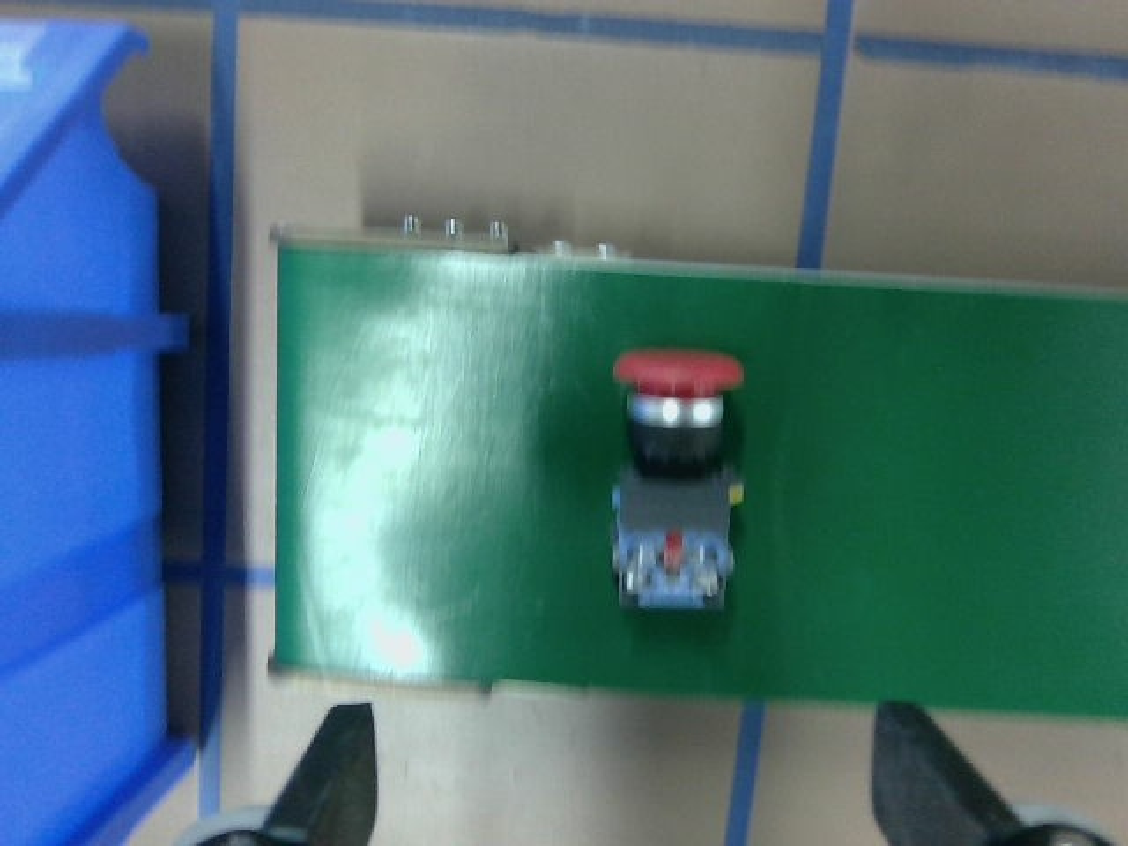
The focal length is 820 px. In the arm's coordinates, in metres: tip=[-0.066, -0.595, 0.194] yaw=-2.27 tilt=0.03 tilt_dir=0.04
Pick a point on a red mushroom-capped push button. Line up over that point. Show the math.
Red mushroom-capped push button: pixel (688, 374)
Where the gripper would land: (615, 566)
Error right in the image ≈ 0.025 m
Error up in the image ≈ 0.064 m
Image right, in the arm's axes = (cos(yaw), sin(yaw)) = (cos(-2.27), sin(-2.27)) = (-0.644, -0.765)
Image up, in the arm's axes = (-sin(yaw), cos(yaw)) = (0.765, -0.644)
Move = error right × image right + error up × image up = 0.025 × (-0.644, -0.765) + 0.064 × (0.765, -0.644) = (0.033, -0.060) m
New position = tip + move = (-0.066, -0.595) + (0.033, -0.060) = (-0.033, -0.655) m
Distance to move = √(0.033² + (-0.060)²) = 0.068 m
Lined up already (within 0.02 m)? 0.068 ≥ 0.02, so no
